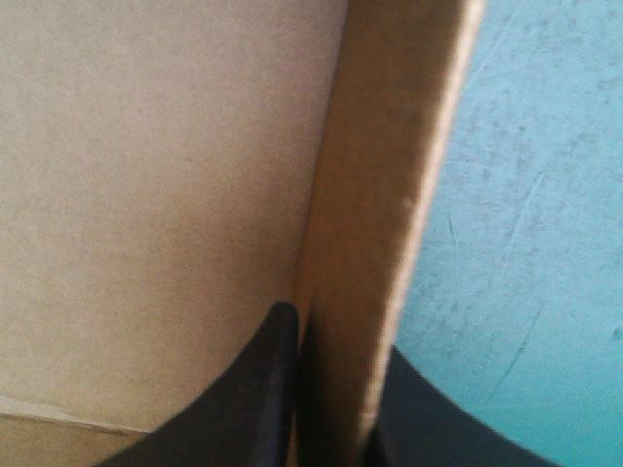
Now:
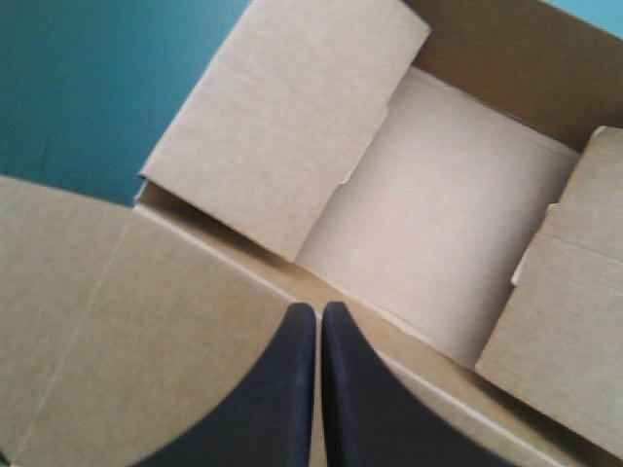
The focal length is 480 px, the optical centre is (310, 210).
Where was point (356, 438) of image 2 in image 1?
on the gripper
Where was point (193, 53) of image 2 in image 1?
out of view
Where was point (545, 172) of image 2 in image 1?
out of view
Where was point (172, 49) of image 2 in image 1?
out of view
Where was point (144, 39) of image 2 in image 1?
out of view
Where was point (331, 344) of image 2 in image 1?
on the gripper
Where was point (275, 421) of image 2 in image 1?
on the gripper
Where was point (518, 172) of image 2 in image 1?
out of view
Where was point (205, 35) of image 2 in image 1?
out of view
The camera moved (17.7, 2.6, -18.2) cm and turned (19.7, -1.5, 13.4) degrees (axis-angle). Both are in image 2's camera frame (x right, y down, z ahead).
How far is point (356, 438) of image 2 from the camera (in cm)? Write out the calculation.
Match in image 1: it moves with the camera, so can't triangulate
Estimated depth ≈ 6.6 cm
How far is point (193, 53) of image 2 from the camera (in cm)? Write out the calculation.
Match in image 1: out of view, so can't triangulate
Estimated depth ≈ 38.4 cm
